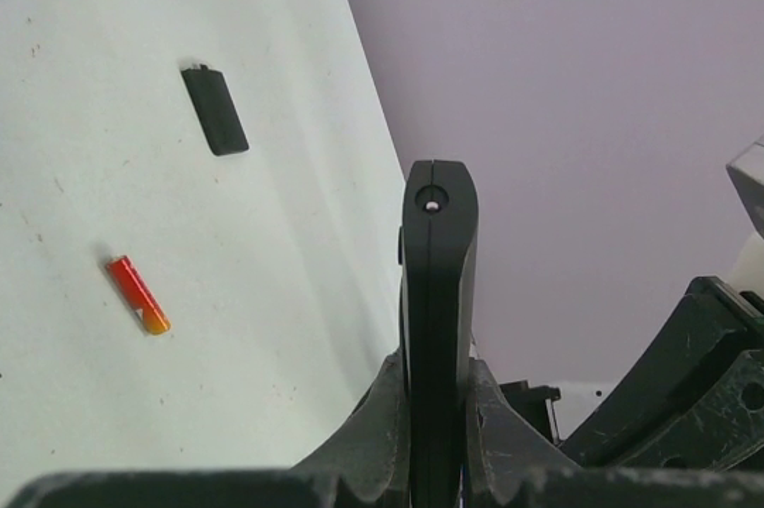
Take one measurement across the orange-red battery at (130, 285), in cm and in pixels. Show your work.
Real span ≈ 4.4 cm
Edge pixels: (113, 258), (161, 333)
Span in the image = √((161 − 113)² + (333 − 258)²) = 89 px
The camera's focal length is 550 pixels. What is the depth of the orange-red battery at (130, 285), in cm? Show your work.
Depth = focal length × real span ÷ span in the image = 550 × 4.4 ÷ 89 = 27.2 cm
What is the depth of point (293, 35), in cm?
51.0
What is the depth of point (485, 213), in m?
0.791
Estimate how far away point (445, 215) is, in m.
0.096
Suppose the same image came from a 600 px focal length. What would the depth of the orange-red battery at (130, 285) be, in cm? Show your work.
Depth = focal length × real span ÷ span in the image = 600 × 4.4 ÷ 89 = 29.7 cm
